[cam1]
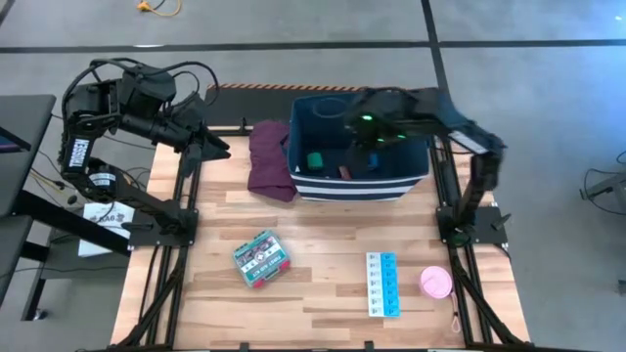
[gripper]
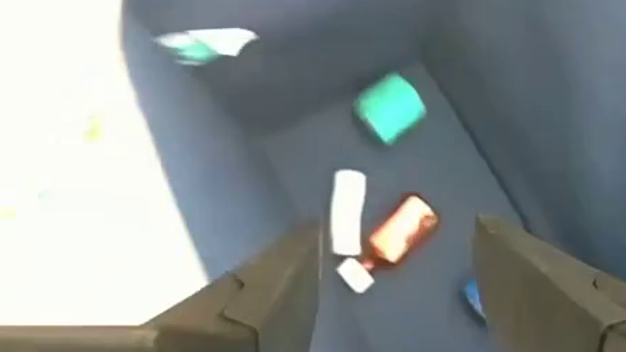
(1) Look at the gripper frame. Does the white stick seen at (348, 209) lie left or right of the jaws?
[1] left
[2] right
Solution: [1] left
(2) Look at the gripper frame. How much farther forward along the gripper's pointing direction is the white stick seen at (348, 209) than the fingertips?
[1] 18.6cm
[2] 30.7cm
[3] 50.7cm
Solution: [2] 30.7cm
